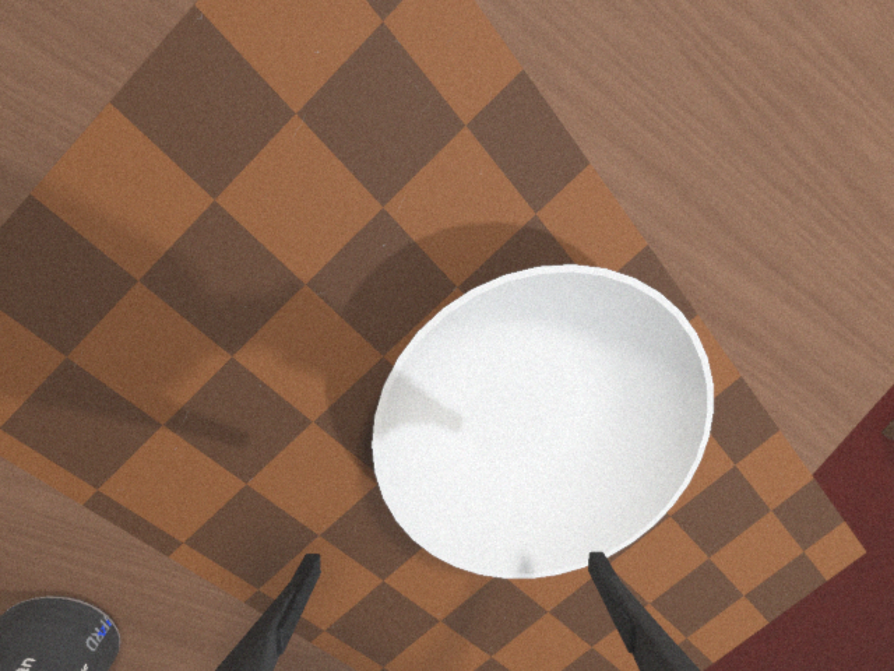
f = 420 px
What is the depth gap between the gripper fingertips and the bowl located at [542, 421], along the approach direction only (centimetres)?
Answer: Roughly 7.9 centimetres
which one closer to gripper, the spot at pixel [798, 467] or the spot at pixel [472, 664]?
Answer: The spot at pixel [472, 664]
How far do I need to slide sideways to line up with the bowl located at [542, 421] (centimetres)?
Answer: Right 5.2 centimetres
